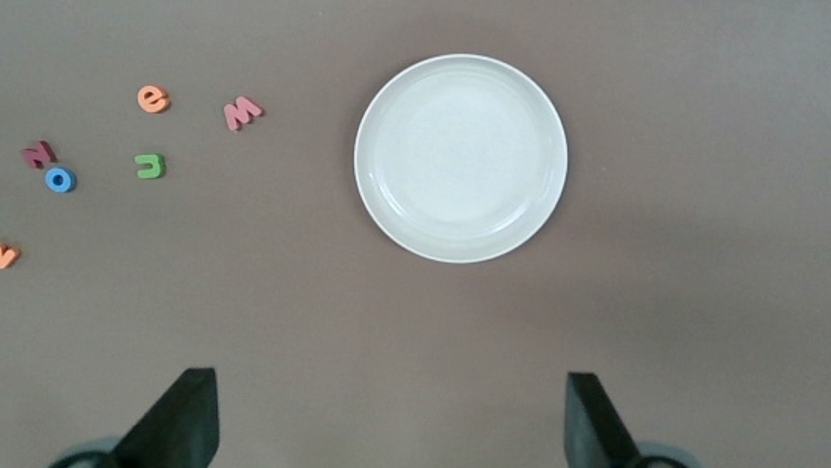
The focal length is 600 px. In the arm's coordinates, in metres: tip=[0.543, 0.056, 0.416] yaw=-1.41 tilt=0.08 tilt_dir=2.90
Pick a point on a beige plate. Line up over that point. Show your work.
Beige plate: pixel (462, 158)
Spot straight below the gripper: (433, 151)
Error right in the image: about 0.028 m
Error up in the image: about -0.008 m
Image right, in the arm's axes = (cos(yaw), sin(yaw)) = (cos(-1.41), sin(-1.41)) = (0.160, -0.987)
Image up, in the arm's axes = (-sin(yaw), cos(yaw)) = (0.987, 0.160)
Move = error right * image right + error up * image up = 0.028 * (0.160, -0.987) + (-0.008) * (0.987, 0.160) = (-0.003, -0.029) m
Target = tip + move = (0.543, 0.056) + (-0.003, -0.029) = (0.540, 0.027) m
Distance to move = sqrt((-0.003)^2 + (-0.029)^2) = 0.029 m
Lined up to begin with (within 0.02 m)? 0.029 >= 0.02, so no
